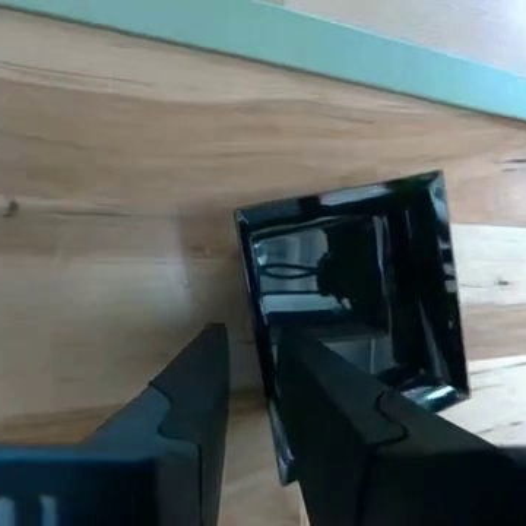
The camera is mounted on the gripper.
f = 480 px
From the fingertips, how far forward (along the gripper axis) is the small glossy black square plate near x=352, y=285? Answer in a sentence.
Projected onto the approach axis, the distance from the fingertips to the small glossy black square plate near x=352, y=285 comes to 0.9 centimetres.
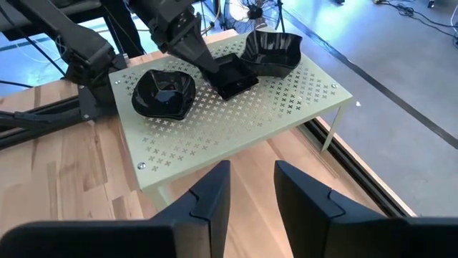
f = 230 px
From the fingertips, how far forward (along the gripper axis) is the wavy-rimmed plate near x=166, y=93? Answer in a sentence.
Projected onto the approach axis, the distance from the fingertips to the wavy-rimmed plate near x=166, y=93 comes to 22.6 centimetres.
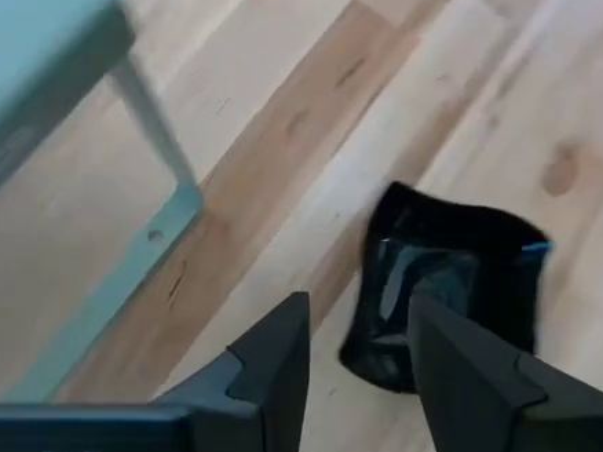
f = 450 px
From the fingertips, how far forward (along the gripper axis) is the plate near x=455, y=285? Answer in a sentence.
Projected onto the approach axis, the distance from the fingertips to the plate near x=455, y=285 comes to 10.8 centimetres.
